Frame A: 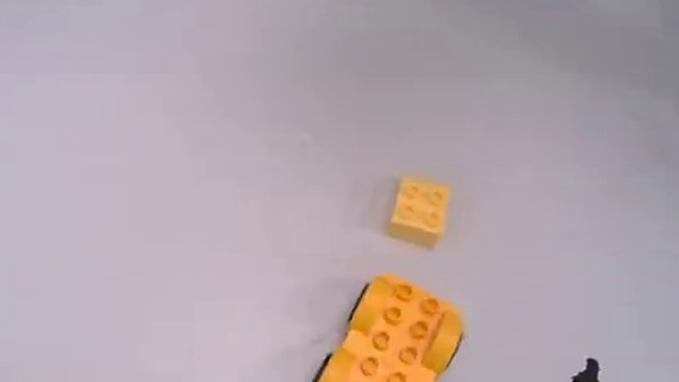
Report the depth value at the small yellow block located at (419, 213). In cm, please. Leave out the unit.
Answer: 34.3
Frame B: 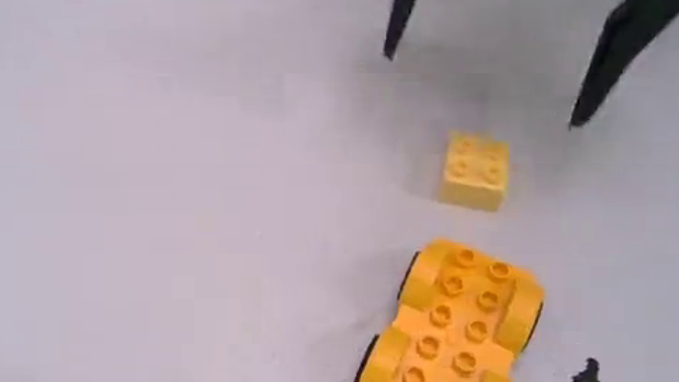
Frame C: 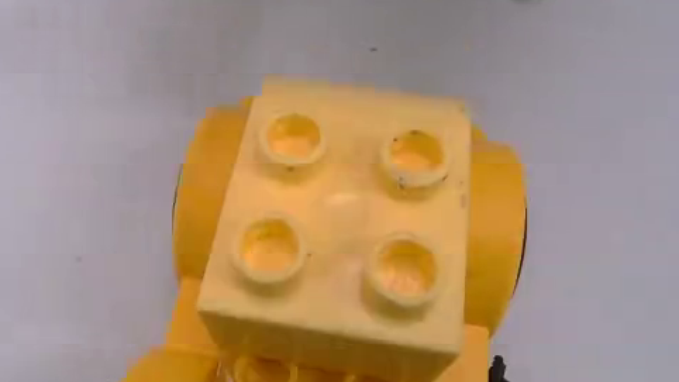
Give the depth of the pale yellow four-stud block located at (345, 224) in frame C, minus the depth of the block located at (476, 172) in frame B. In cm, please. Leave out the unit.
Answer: -21.4
